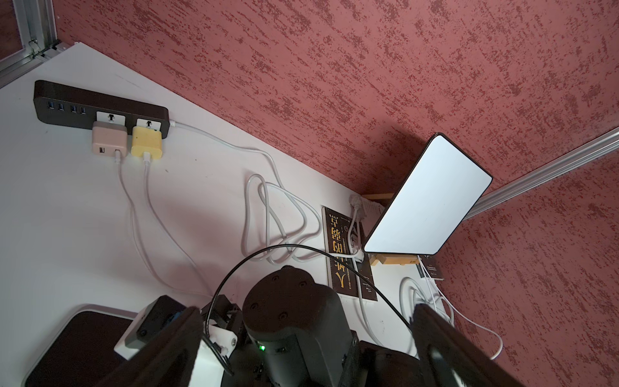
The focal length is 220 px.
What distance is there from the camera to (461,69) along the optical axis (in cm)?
46.2

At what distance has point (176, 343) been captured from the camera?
7.6cm

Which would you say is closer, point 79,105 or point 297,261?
point 79,105

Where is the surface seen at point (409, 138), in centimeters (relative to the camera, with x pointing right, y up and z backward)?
(27.9, 13.6, -59.3)

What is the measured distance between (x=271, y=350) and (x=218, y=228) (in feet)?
0.98

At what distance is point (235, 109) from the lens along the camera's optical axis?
52.8cm

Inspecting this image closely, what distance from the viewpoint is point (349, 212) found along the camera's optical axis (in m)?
0.68

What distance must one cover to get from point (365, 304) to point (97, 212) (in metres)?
0.53

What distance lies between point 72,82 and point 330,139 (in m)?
0.52

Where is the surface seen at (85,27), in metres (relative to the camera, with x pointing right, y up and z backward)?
(-0.416, 0.289, -0.407)

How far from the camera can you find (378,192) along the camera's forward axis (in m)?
0.76

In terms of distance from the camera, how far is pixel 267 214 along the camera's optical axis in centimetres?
46.4

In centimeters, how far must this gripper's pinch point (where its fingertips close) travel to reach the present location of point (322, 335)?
4.8

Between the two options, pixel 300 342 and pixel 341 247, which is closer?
pixel 300 342

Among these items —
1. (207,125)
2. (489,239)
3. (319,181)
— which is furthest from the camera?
(489,239)

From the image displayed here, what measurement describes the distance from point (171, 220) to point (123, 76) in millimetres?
313

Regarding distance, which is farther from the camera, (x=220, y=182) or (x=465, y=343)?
(x=220, y=182)

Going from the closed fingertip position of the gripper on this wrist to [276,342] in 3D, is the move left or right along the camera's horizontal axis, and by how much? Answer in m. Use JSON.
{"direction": "left", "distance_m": 0.019}

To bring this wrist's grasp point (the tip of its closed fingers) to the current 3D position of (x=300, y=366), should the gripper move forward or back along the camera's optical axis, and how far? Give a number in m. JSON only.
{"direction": "forward", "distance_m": 0.045}

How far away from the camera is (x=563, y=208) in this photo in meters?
0.63

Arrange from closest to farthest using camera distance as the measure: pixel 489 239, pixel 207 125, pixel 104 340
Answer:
pixel 104 340 < pixel 207 125 < pixel 489 239

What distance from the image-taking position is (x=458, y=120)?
1.811 ft

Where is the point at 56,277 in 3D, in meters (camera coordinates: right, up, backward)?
(-0.293, -0.093, -0.253)

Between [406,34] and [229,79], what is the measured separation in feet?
1.22

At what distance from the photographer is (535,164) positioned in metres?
0.67

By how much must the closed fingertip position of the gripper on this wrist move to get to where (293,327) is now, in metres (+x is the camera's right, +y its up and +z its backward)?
(-0.008, -0.026, -0.035)

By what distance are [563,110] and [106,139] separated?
96.5cm
